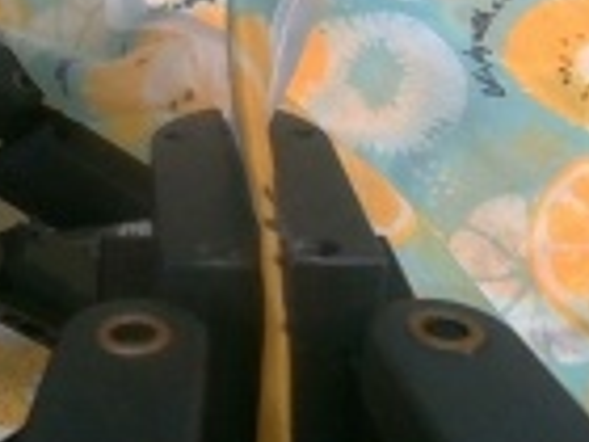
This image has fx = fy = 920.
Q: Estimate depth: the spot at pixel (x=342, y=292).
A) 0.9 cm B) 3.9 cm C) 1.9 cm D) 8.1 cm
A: D)
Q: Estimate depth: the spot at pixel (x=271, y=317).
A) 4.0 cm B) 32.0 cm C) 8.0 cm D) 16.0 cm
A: C)
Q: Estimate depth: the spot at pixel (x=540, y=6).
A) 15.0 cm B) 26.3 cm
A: B)
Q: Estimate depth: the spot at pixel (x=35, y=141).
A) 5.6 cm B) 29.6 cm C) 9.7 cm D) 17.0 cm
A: D)
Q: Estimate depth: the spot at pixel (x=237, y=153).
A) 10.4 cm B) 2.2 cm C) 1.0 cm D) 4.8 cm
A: A)
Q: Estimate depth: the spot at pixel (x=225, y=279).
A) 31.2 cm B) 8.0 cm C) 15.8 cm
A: B)
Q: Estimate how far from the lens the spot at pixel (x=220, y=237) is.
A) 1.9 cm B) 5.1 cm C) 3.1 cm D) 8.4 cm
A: D)
